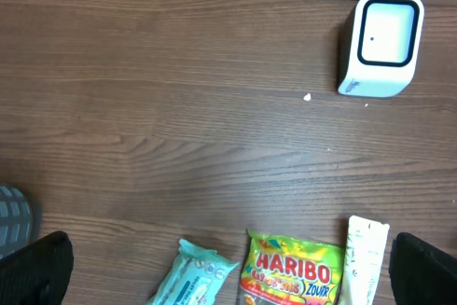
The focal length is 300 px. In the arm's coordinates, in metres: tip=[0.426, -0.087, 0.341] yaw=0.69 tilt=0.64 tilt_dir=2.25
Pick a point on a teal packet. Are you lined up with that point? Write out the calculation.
Teal packet: at (195, 278)
Spot straight below the gripper: (223, 209)
Offset right in the image ≈ -0.035 m
Offset up in the image ≈ -0.086 m
Image right, in the arm's axes = (cos(yaw), sin(yaw)) = (cos(0.69), sin(0.69)) = (0.771, 0.637)
Image up, in the arm's axes = (-sin(yaw), cos(yaw)) = (-0.637, 0.771)
Move = offset right * image right + offset up * image up = -0.035 * (0.771, 0.637) + (-0.086) * (-0.637, 0.771) = (0.028, -0.089) m
Target = tip + move = (0.426, -0.087) + (0.028, -0.089) = (0.454, -0.176) m
Length of the move = sqrt(0.028^2 + (-0.089)^2) = 0.093 m
Lined up (within 0.02 m)? 0.093 >= 0.02, so no
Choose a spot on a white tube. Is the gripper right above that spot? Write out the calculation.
White tube: at (367, 231)
Spot straight below the gripper: (223, 209)
Offset right in the image ≈ 0.192 m
Offset up in the image ≈ -0.026 m
Image right, in the arm's axes = (cos(yaw), sin(yaw)) = (cos(0.69), sin(0.69)) = (0.771, 0.637)
Image up, in the arm's axes = (-sin(yaw), cos(yaw)) = (-0.637, 0.771)
Move = offset right * image right + offset up * image up = 0.192 * (0.771, 0.637) + (-0.026) * (-0.637, 0.771) = (0.165, 0.102) m
Target = tip + move = (0.426, -0.087) + (0.165, 0.102) = (0.591, 0.015) m
Length of the move = sqrt(0.165^2 + 0.102^2) = 0.194 m
Lined up (within 0.02 m)? 0.194 >= 0.02, so no
